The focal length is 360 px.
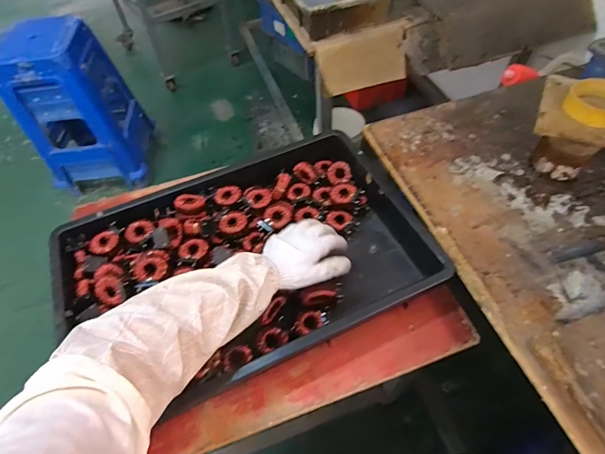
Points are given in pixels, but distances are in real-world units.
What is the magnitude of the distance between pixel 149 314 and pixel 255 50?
6.497 ft

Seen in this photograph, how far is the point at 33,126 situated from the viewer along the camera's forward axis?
1.35m

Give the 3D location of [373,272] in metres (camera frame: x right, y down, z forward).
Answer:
(0.120, 0.077, 0.615)

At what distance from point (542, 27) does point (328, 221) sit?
2.855ft

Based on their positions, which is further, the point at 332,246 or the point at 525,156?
the point at 525,156

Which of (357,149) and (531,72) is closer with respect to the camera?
(357,149)

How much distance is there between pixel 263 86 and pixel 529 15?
1336mm

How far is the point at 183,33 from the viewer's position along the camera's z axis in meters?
2.04

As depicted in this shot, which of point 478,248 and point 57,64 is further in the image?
point 57,64

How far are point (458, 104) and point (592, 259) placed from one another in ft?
1.22

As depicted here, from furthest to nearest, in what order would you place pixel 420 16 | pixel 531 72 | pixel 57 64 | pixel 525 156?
pixel 57 64
pixel 420 16
pixel 531 72
pixel 525 156

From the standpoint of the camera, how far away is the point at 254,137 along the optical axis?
70.01 inches

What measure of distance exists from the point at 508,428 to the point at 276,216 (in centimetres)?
72.0

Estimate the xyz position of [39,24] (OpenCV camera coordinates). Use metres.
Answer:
(-0.901, -0.692, 1.245)

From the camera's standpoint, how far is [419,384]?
3.325 feet

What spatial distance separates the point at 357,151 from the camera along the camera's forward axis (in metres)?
0.69

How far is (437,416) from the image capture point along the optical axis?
96.2 cm

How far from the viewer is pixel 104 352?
0.989 feet

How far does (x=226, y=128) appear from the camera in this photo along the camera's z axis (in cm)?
181.0

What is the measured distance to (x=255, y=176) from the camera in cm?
69.9

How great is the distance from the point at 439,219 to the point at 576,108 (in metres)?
0.26

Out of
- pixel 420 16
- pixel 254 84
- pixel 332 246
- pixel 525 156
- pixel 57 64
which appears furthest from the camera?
pixel 254 84

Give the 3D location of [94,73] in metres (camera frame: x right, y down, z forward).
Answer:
(-0.769, -0.566, 1.341)
